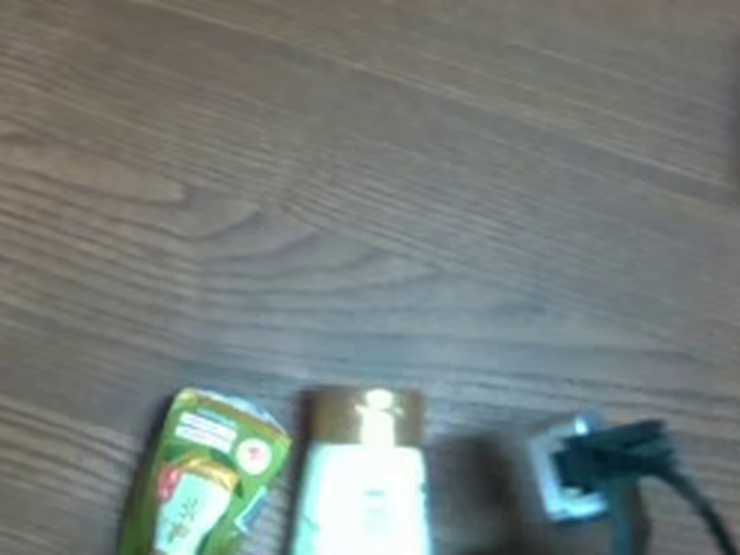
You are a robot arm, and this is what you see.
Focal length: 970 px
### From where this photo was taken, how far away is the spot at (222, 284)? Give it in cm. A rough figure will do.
46

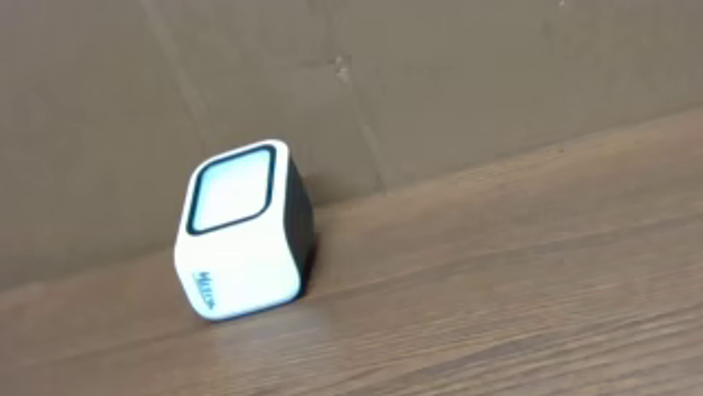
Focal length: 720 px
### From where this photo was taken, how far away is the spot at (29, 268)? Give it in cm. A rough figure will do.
81

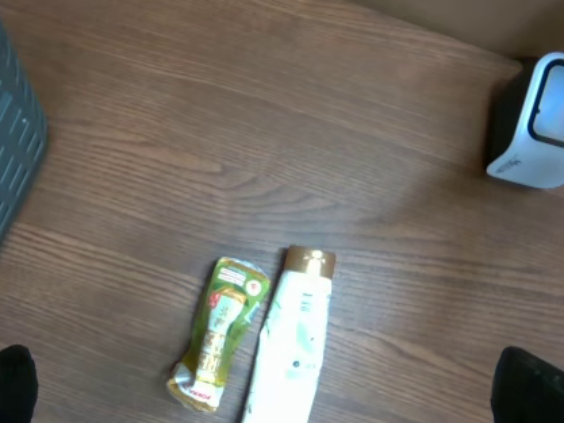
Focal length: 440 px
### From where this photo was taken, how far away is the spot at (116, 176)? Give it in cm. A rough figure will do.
45

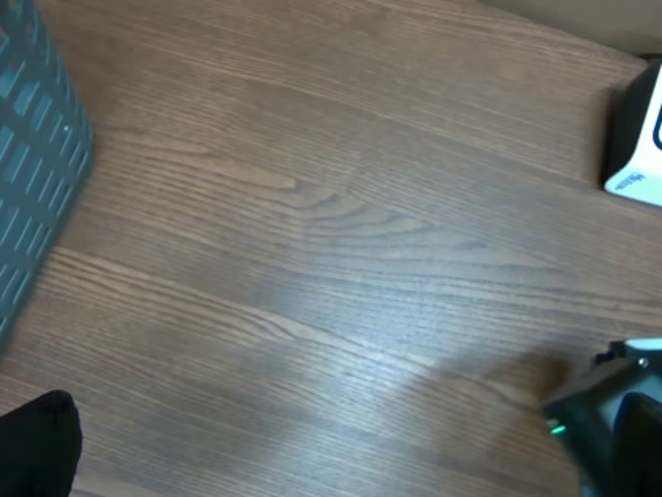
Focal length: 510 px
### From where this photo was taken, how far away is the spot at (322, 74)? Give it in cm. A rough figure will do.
50

